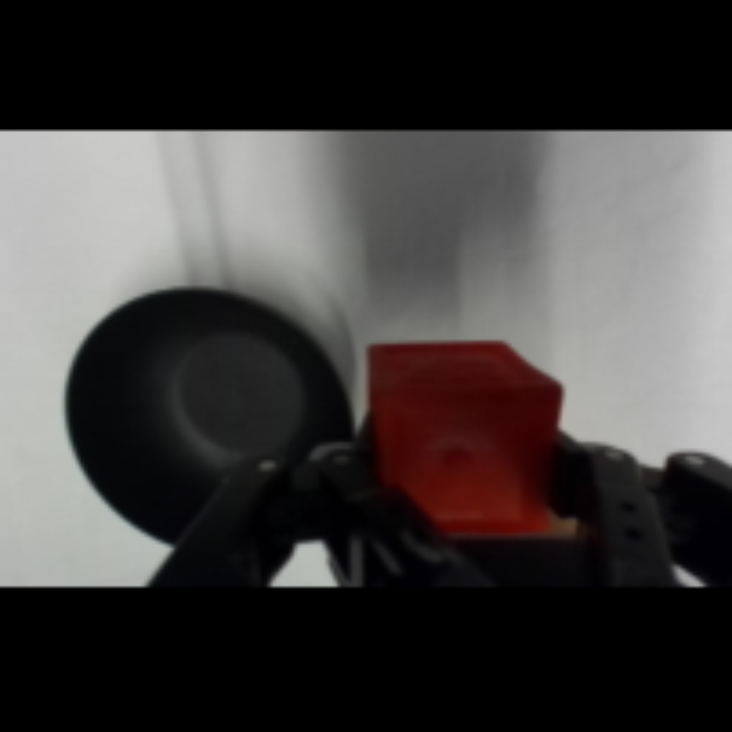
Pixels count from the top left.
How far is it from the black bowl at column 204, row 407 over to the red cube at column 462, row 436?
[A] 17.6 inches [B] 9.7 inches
[B] 9.7 inches
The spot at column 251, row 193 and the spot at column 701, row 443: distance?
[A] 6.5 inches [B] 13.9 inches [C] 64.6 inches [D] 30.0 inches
[B] 13.9 inches
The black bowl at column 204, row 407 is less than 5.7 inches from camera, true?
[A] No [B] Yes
[A] No
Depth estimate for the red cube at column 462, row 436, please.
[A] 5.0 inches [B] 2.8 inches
[A] 5.0 inches
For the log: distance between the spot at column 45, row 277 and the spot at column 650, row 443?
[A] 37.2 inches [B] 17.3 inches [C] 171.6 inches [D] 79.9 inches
[B] 17.3 inches
